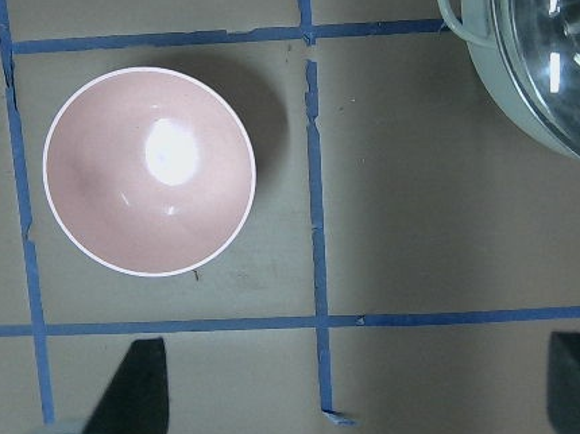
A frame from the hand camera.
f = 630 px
I need to line up with the pink bowl seen at column 149, row 166. How far sideways, in centimetres? 13.9 centimetres left to line up with the pink bowl seen at column 149, row 166.
What is the remaining forward travel for the fingers to reach the pink bowl seen at column 149, row 166, in centimetres? I'd say 33.8 centimetres.
